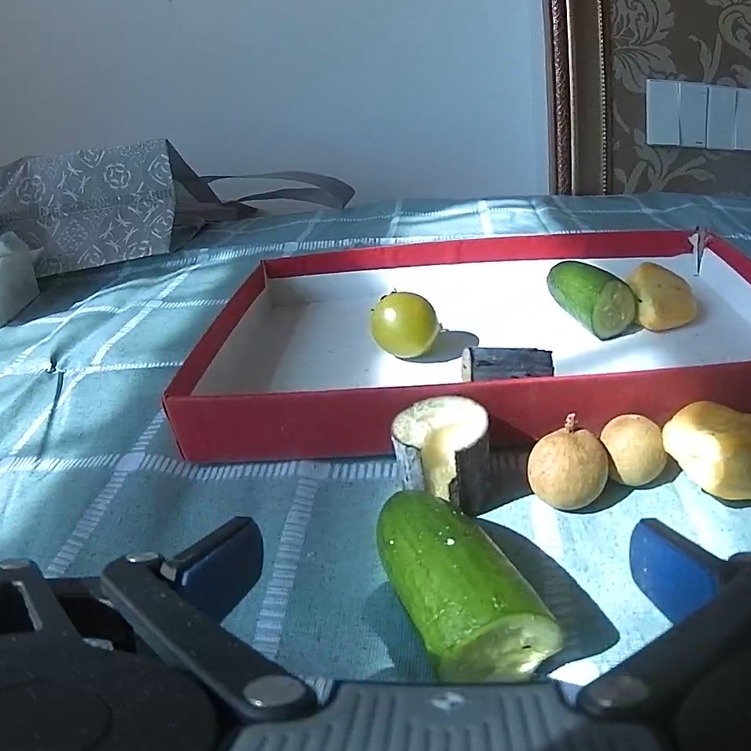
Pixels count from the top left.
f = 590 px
Compared with the spot now at the image centre, does the grey patterned bag @ (104, 206) slip out of the picture later or earlier when the camera turns left?
=> later
Which way should the grey patterned bag @ (104, 206) slide to get farther from the centre of the photo, right or left?
=> left
